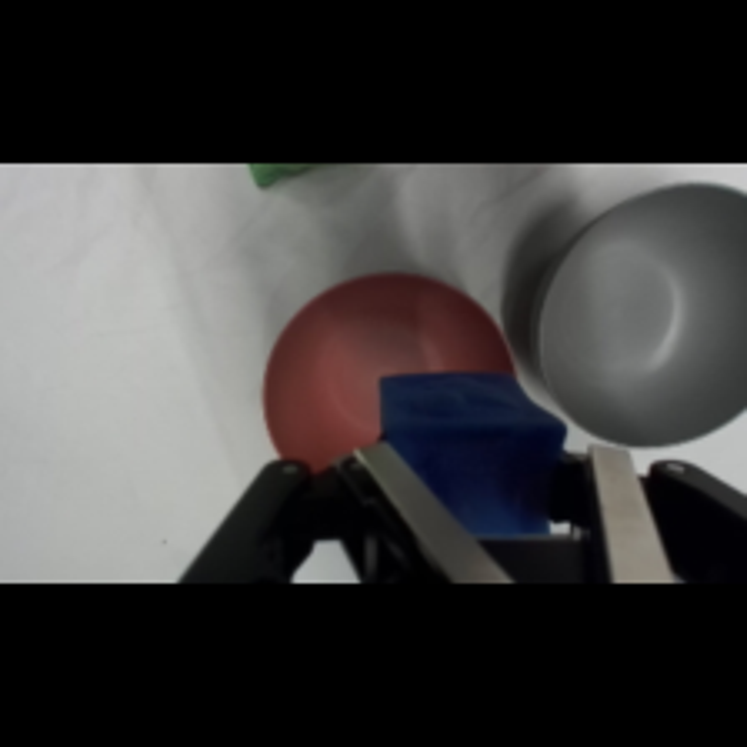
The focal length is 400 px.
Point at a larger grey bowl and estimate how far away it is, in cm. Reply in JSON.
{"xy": [641, 335], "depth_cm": 32.1}
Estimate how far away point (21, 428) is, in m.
0.335
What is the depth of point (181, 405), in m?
0.333
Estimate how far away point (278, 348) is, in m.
0.265
